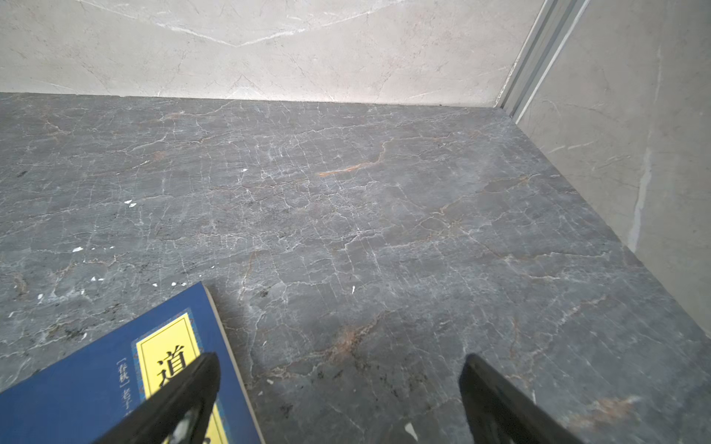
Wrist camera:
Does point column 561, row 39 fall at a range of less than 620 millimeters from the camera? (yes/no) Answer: Yes
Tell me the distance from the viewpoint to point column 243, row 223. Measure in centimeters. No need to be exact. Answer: 23 centimeters
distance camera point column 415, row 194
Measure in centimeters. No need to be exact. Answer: 26 centimeters
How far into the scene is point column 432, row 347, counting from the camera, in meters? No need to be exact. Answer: 0.17 meters
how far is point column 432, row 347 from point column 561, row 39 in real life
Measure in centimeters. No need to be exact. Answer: 43 centimeters
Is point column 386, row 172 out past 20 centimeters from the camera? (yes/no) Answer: Yes
